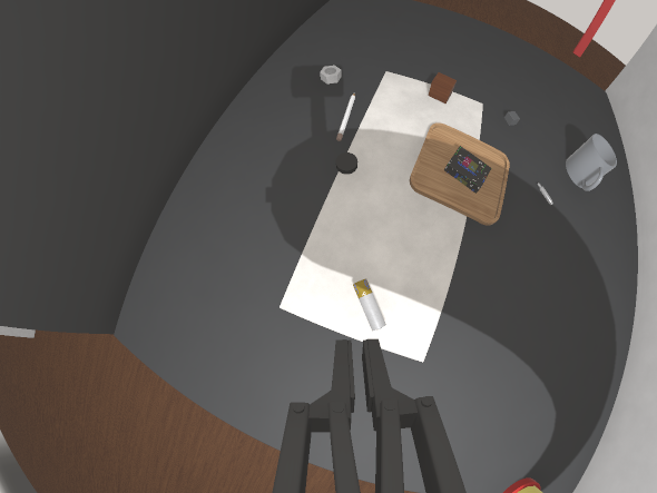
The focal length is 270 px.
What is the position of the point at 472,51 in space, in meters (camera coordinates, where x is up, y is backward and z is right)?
(0.510, -0.493, 0.376)

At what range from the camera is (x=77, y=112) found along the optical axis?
0.697 feet

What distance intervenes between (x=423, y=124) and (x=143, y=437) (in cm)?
192.7

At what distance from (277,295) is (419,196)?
266 millimetres

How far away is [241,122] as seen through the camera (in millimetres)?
473

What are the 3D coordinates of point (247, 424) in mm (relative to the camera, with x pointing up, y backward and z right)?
(-274, -334, -125)

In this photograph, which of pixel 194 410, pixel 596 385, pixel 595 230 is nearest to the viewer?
pixel 596 385

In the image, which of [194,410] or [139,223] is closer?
[139,223]

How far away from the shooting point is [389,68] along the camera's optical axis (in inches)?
19.06

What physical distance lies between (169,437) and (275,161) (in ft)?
4.991

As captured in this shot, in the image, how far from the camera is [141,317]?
390mm

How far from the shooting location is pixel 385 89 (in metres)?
0.464

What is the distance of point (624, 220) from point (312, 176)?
2.407 ft

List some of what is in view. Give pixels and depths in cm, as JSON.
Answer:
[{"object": "cap", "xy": [346, 163], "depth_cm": 41.2}, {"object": "tray", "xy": [450, 188], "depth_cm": 39.6}, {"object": "box", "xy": [468, 169], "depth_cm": 37.8}, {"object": "nut", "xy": [331, 78], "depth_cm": 46.7}, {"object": "pencil", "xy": [345, 118], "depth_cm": 44.2}, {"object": "cube", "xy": [441, 87], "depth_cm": 41.4}]

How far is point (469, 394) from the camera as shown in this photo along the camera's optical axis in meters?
0.317

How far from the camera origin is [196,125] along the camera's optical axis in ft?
1.499

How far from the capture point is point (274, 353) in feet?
1.183

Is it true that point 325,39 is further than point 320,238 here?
Yes
